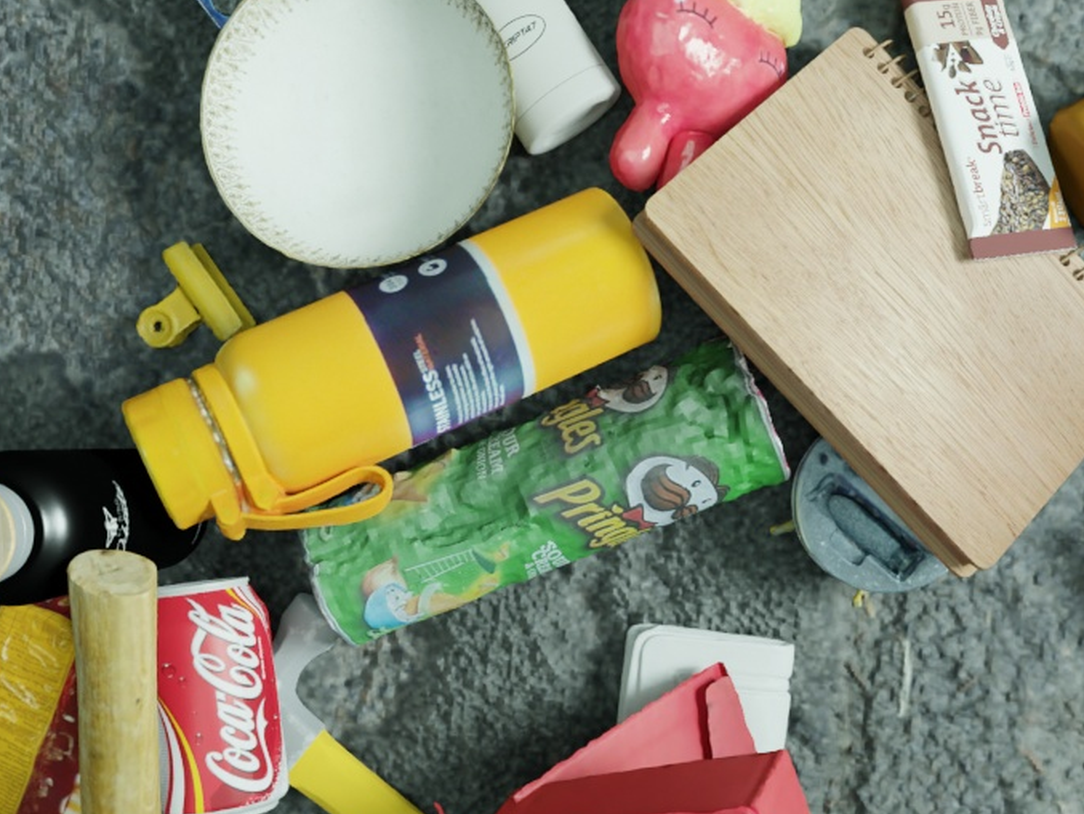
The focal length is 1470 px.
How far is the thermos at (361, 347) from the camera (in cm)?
64.5
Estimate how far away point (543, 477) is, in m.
0.64
